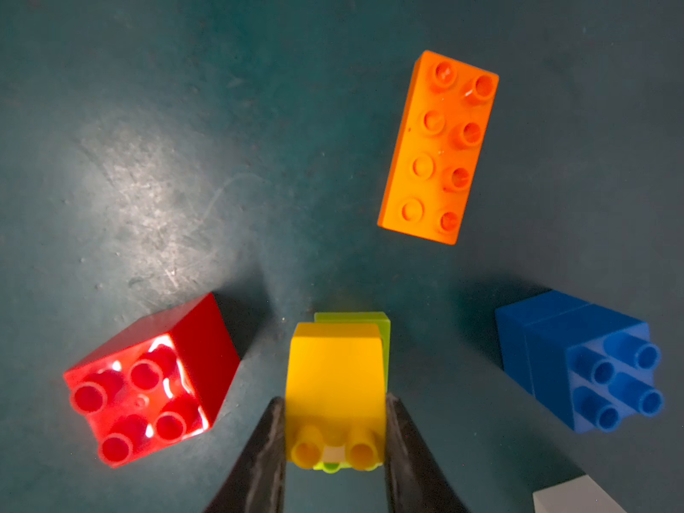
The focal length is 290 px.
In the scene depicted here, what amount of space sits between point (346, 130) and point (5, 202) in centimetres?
13.5

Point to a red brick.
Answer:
(151,377)

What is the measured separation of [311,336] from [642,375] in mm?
117

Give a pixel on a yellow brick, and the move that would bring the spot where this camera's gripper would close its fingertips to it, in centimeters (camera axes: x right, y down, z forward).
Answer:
(335, 382), offset (-0.1, -1.2, -0.1)

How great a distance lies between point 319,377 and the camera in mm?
95

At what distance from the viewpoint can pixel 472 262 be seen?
0.139m

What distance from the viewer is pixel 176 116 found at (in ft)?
0.354

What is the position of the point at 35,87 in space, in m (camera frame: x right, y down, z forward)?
(-0.113, -0.058, 0.098)

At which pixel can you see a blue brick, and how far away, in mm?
(576, 360), 103 mm

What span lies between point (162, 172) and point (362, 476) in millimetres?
158

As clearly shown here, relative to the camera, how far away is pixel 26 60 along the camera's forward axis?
0.316 ft

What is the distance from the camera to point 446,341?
142mm

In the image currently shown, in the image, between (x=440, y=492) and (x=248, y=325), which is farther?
(x=248, y=325)

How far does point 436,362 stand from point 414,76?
118mm

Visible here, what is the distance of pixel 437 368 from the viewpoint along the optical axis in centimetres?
14.3

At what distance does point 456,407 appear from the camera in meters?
0.148

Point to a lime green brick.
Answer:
(385, 331)

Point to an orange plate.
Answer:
[439, 146]

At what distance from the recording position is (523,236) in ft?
0.467

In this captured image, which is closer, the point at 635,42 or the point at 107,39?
the point at 107,39

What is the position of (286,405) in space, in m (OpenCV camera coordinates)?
(-0.018, 0.044, 0.091)
